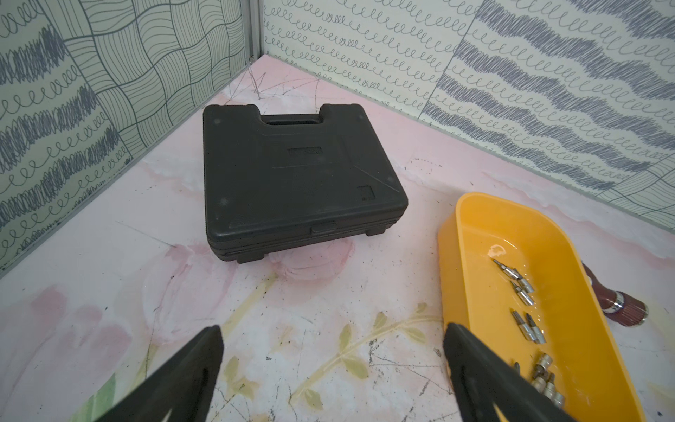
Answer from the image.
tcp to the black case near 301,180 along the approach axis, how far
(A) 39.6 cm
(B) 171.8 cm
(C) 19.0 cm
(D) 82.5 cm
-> (C)
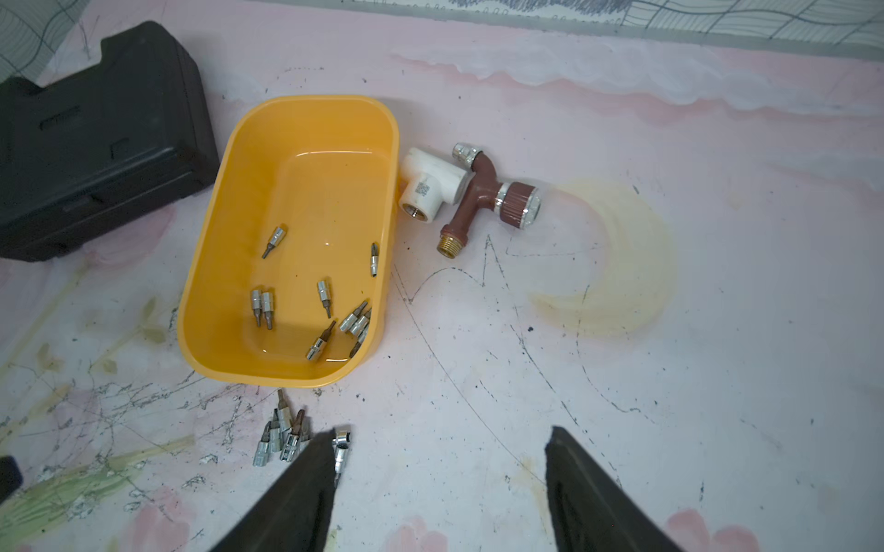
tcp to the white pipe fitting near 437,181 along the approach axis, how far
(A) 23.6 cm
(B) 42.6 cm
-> (A)
